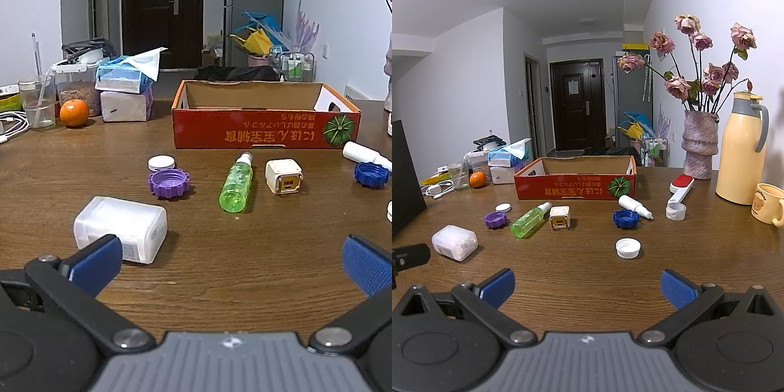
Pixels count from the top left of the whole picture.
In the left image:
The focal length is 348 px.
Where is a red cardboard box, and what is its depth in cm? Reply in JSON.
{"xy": [266, 130], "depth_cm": 59.2}
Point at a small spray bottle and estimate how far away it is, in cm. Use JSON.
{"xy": [237, 183], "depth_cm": 43.3}
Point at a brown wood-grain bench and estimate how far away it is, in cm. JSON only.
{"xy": [258, 260], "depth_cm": 34.9}
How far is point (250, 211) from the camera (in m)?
0.431
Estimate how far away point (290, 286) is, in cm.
31.4
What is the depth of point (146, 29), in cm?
470.7
